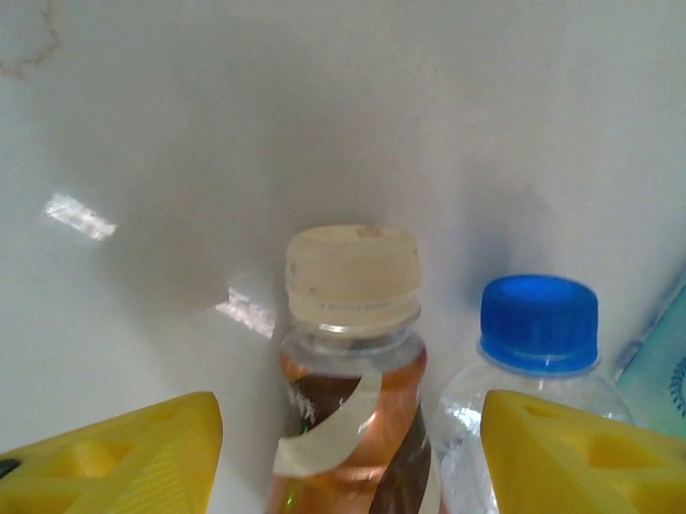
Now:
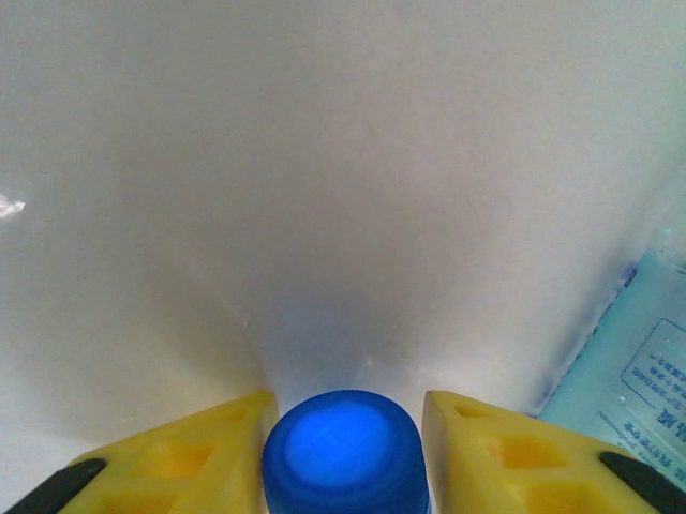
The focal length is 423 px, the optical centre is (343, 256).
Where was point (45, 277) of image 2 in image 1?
[402, 160]
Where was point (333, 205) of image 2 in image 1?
[563, 144]
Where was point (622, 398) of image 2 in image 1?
out of view
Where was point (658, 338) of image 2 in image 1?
out of view
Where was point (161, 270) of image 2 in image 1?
[461, 168]
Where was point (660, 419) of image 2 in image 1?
out of view
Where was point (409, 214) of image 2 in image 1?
[601, 159]
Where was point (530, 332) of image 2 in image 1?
[652, 266]
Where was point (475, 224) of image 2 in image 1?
[636, 174]
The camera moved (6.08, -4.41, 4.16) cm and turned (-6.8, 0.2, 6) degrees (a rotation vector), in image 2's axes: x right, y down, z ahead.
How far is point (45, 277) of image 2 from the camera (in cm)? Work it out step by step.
Match in image 1: (402, 160)
Lens distortion: small
Without the rotation = (402, 160) rotated by (6.8, -0.2, -6) degrees = (389, 100)
Disparity in x = 389 - 45 = 344 px
Pixels from centre = 389 - 343 = 46 px
Depth = (focal length · move right - pixels from centre · move ahead) / disparity = (423 · 6.08 - 46 · 4.16) / 344 = (2571.84 - 191.36) / 344 = 2380.48 / 344 = 6.9 cm
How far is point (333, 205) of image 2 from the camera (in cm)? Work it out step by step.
Match in image 1: (563, 144)
Lens distortion: small
Without the rotation = (563, 144) rotated by (6.8, -0.2, -6) degrees = (554, 65)
Disparity in x = 554 - 333 = 221 px
Pixels from centre = 554 - 343 = 211 px
Depth = (focal length · move right - pixels from centre · move ahead) / disparity = (423 · 6.08 - 211 · 4.16) / 221 = (2571.84 - 877.76) / 221 = 1694.08 / 221 = 7.7 cm
